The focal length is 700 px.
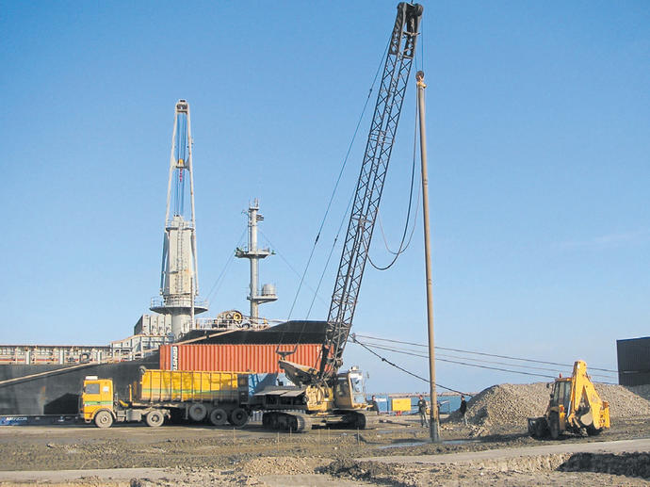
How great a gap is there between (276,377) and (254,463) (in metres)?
21.7

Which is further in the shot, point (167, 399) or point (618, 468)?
point (167, 399)

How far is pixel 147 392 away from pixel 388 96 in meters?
21.1

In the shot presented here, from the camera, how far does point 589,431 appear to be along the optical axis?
2431 cm

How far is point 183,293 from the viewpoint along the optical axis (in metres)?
59.9

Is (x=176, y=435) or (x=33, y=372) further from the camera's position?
(x=33, y=372)

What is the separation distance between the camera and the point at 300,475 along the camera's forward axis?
17.1m

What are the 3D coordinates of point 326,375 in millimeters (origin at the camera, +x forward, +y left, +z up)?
(36219, -74, -6865)

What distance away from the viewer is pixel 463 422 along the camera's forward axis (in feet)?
112

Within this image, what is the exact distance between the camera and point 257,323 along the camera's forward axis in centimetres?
5759

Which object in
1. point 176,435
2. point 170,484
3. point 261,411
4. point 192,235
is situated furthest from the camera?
point 192,235

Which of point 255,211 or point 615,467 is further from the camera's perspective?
point 255,211

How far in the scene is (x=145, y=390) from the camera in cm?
3731

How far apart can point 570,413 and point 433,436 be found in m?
4.68

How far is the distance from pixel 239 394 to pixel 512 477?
79.8 ft

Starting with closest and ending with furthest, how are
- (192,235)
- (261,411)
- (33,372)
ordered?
(261,411), (33,372), (192,235)

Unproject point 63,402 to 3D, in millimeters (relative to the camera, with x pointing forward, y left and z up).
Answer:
(45656, 17153, -10446)

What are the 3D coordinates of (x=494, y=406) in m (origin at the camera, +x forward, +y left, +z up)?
(34.72, -8.44, -8.13)

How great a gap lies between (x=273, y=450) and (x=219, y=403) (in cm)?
1605

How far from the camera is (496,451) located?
20297mm

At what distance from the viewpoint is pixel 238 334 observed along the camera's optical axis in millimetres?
49656

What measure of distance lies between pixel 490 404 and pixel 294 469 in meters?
19.7

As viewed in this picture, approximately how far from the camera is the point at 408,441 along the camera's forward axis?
2672 cm
